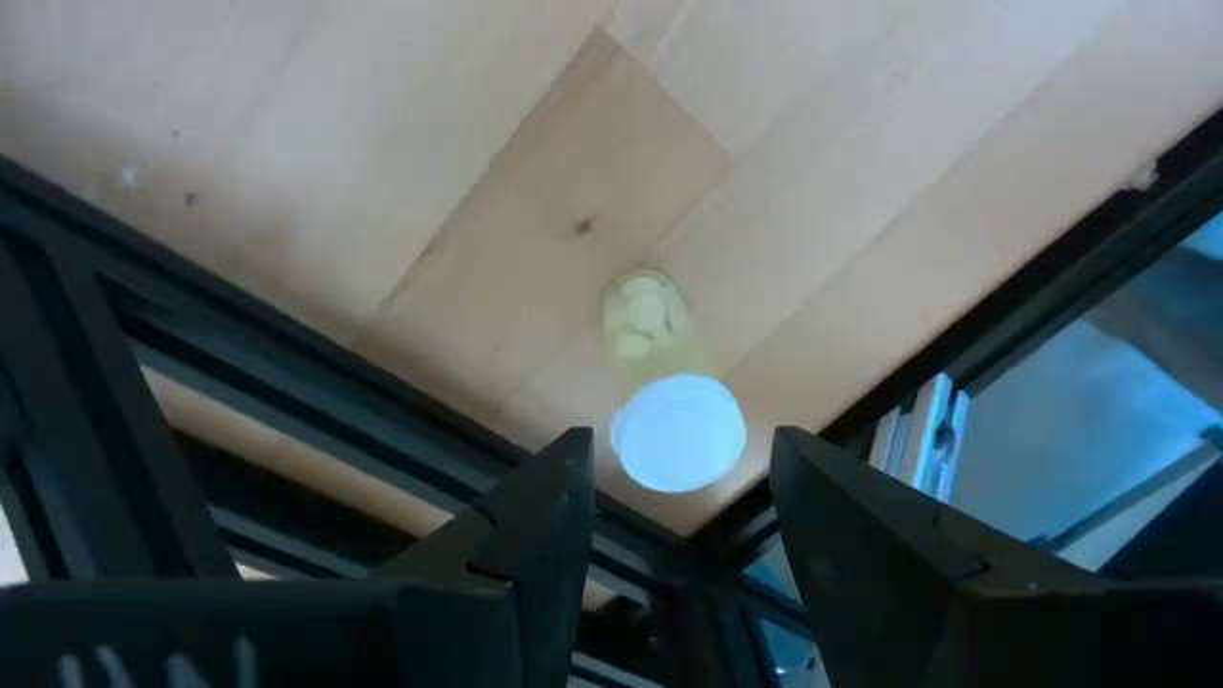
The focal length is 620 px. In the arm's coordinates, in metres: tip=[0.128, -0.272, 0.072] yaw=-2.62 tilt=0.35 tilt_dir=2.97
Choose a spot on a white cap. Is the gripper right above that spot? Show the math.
White cap: at (677, 427)
Where the gripper would land: (645, 404)
Gap right in the picture ≈ 0.006 m
Gap up in the picture ≈ -0.005 m
Picture right, in the arm's axes = (cos(yaw), sin(yaw)) = (cos(-2.62), sin(-2.62)) = (-0.867, -0.498)
Picture up, in the arm's axes = (-sin(yaw), cos(yaw)) = (0.498, -0.867)
Move = gap right × picture right + gap up × picture up = 0.006 × (-0.867, -0.498) + (-0.005) × (0.498, -0.867) = (-0.008, 0.001) m
Target = tip + move = (0.128, -0.272) + (-0.008, 0.001) = (0.120, -0.271) m
Distance to move = √((-0.008)² + 0.001²) = 0.008 m
Lined up (within 0.02 m)? 0.008 < 0.02, so yes
